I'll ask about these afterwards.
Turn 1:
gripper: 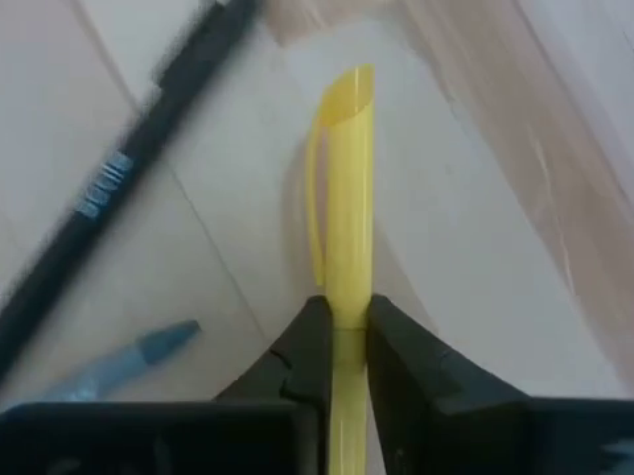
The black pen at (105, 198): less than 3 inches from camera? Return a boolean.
False
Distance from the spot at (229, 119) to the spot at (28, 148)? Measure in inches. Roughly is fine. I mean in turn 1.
2
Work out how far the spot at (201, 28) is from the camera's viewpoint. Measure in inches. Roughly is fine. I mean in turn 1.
5
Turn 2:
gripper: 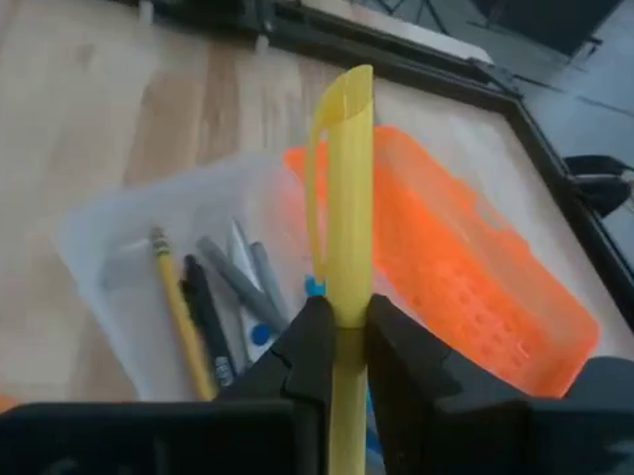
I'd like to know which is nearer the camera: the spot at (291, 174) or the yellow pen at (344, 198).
yellow pen at (344, 198)
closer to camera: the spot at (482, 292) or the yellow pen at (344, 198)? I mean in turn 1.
yellow pen at (344, 198)
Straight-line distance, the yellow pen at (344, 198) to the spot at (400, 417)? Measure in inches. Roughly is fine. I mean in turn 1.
2
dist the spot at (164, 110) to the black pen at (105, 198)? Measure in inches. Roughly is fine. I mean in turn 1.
1
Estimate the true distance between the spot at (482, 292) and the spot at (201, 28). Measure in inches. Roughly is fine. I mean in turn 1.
4
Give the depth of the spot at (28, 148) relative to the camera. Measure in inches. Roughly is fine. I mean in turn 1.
4
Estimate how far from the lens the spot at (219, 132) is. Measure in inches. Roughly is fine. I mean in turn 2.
13
